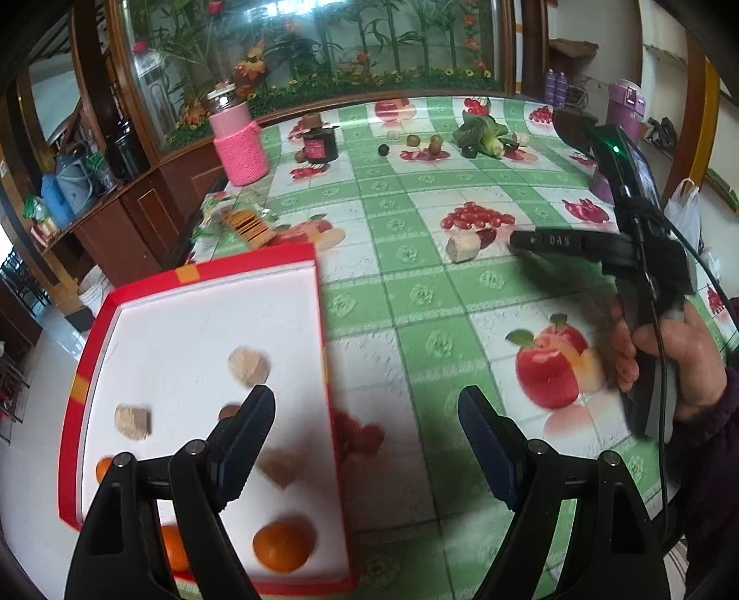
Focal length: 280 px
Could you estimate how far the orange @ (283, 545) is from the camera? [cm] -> Roughly 10.3 cm
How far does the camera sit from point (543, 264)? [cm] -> Roughly 24.2 cm
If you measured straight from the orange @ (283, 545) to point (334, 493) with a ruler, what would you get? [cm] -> Roughly 4.6 cm
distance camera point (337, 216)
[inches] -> Roughly 12.7 in
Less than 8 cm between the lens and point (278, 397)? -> No
